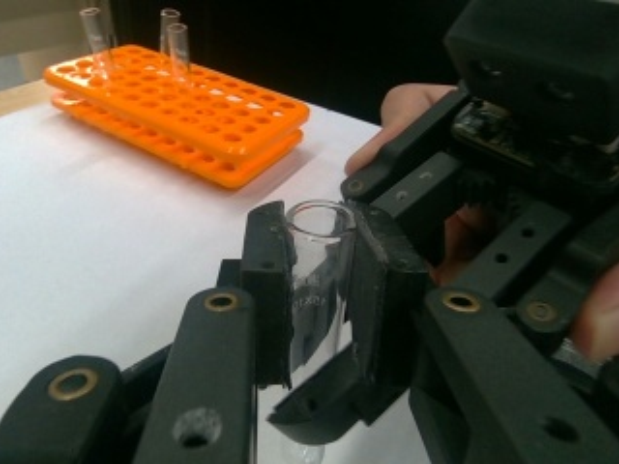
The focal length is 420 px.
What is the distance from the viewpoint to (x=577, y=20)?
8.9cm

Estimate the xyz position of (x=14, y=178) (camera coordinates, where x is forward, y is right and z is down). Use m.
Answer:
(0.324, -0.245, -0.044)

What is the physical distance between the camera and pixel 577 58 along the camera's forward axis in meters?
0.09

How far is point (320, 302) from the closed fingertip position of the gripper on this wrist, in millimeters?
21

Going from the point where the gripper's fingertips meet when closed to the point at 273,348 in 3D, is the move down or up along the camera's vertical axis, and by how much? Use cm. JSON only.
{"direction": "down", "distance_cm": 1.7}

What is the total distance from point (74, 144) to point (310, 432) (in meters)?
0.39

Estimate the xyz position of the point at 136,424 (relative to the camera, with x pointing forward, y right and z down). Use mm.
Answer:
(61, -26, 29)

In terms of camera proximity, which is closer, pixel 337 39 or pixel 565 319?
pixel 565 319

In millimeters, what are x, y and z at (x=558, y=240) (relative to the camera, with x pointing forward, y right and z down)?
(109, 61, 2)

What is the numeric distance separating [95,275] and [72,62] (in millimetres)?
270

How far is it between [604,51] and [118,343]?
0.24 meters

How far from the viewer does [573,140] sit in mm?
114

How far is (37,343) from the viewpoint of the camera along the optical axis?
219mm

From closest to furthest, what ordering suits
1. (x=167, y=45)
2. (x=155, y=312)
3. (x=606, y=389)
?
(x=606, y=389)
(x=155, y=312)
(x=167, y=45)

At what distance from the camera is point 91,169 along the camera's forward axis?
1.153 ft

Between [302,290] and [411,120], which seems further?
[411,120]

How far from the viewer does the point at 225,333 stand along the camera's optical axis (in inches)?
2.55

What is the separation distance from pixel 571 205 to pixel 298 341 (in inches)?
3.06

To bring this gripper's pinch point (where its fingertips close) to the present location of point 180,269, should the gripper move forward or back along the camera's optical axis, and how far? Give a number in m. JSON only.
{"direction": "forward", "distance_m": 0.167}

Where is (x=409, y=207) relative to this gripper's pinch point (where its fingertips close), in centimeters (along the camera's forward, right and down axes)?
(1.2, 2.8, -1.3)

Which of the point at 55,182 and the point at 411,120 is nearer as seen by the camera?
the point at 411,120

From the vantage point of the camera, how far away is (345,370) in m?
0.09

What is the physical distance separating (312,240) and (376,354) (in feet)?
0.09

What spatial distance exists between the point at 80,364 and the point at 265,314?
1.33 inches

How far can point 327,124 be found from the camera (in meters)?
0.49

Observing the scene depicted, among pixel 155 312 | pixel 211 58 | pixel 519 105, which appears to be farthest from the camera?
pixel 211 58

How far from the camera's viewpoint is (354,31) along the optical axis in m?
1.00
